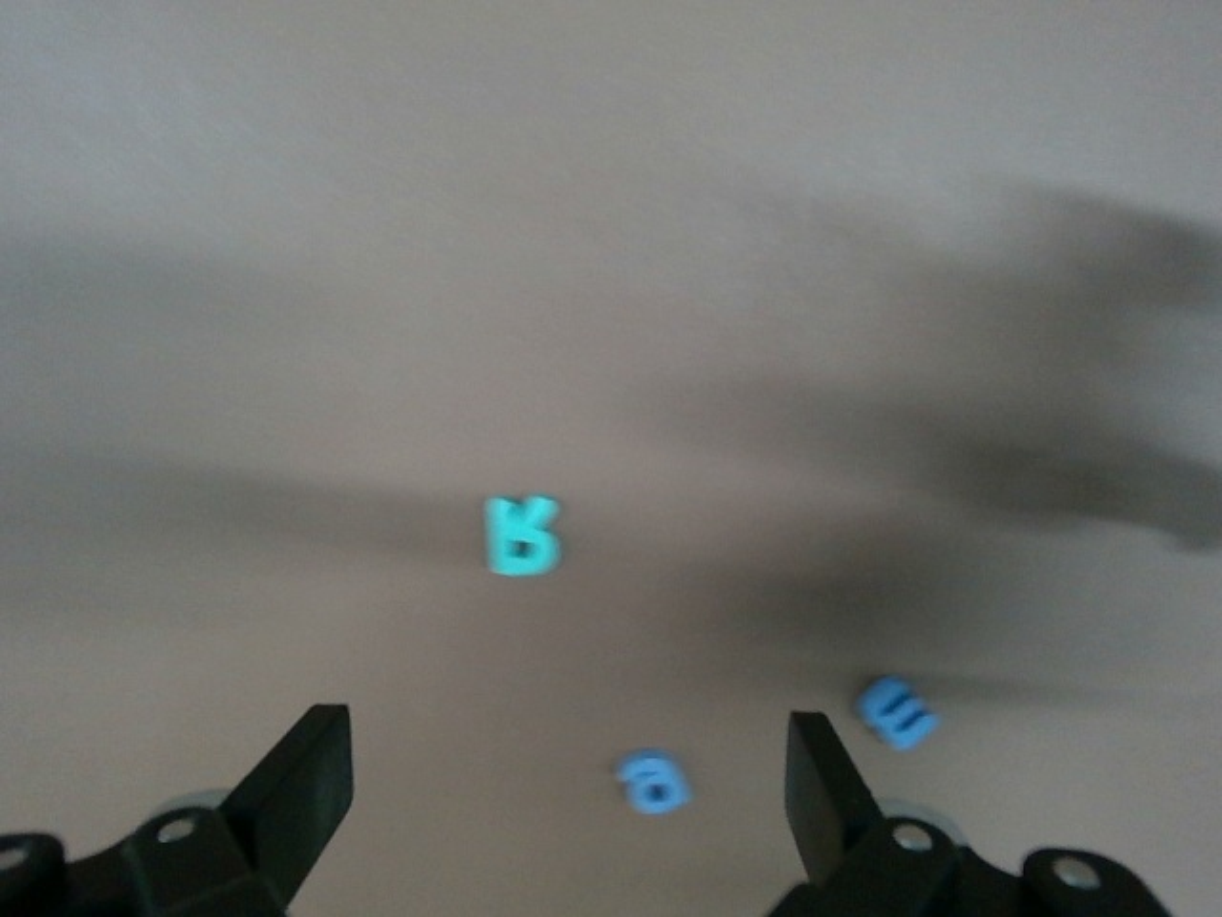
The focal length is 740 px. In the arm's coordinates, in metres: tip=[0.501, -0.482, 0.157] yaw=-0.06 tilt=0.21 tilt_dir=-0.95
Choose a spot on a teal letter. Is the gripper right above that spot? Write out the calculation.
Teal letter: pixel (524, 549)
Going straight down, the gripper lands at: (543, 524)
Gap right in the image: about -0.008 m
Gap up in the image: about -0.013 m
Image right, in the arm's axes = (cos(yaw), sin(yaw)) = (cos(-0.06), sin(-0.06)) = (0.998, -0.060)
Image up, in the arm's axes = (-sin(yaw), cos(yaw)) = (0.060, 0.998)
Move = gap right * image right + gap up * image up = -0.008 * (0.998, -0.060) + (-0.013) * (0.060, 0.998) = (-0.009, -0.012) m
New position = tip + move = (0.501, -0.482) + (-0.009, -0.012) = (0.492, -0.494) m
Distance to move = sqrt((-0.009)^2 + (-0.012)^2) = 0.015 m
Lined up (within 0.02 m)? 0.015 < 0.02, so yes
